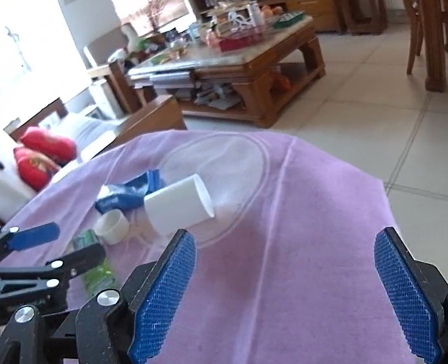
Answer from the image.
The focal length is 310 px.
How far would I have to move to get from pixel (261, 107) to pixel (408, 169) in a straight line in m? Roughly is fine. Number only.
Answer: 0.88
Which lies at the greater depth: pixel (105, 173) or pixel (190, 40)?
Answer: pixel (190, 40)
Could you estimate how far pixel (199, 112) is from the camera in m? Roughly is fine. Number only.
Answer: 2.11
Estimate the camera's range to pixel (48, 216). Measure in m. Roughly is fine. Number only.
Answer: 0.40
Estimate how far pixel (199, 112) lies from pixel (431, 344) in the physical scene. Measure in m. Roughly is fine. Number only.
Answer: 2.13
Compared with pixel (261, 107), is pixel (408, 169) closer to the camera?
Answer: Yes
Let me know the depth of pixel (431, 344). Measure in m. Roughly is fine. Number only.
Answer: 0.06
